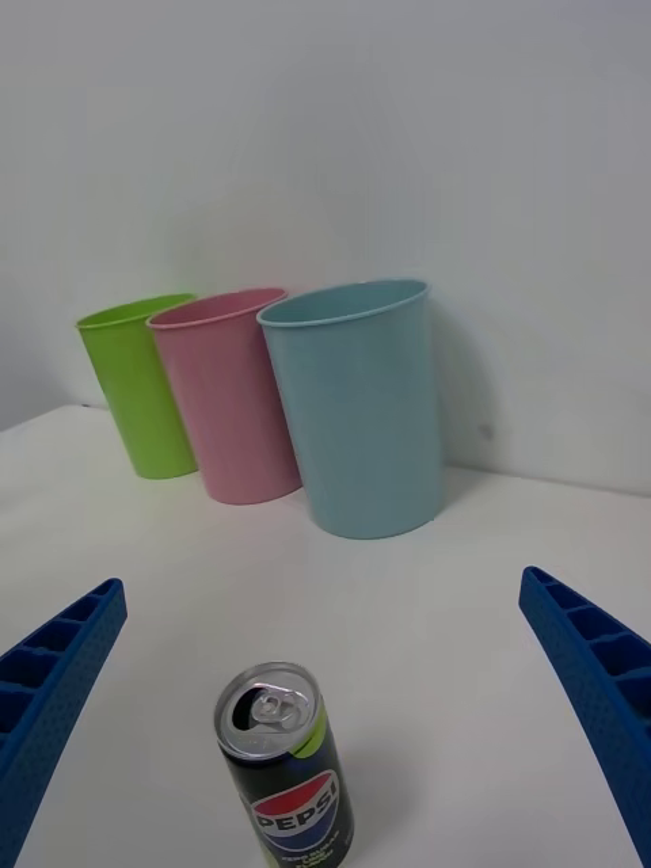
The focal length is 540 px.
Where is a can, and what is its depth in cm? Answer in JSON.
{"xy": [282, 766], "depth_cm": 23.2}
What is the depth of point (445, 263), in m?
0.522
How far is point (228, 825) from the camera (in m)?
0.302
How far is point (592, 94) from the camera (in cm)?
40.0
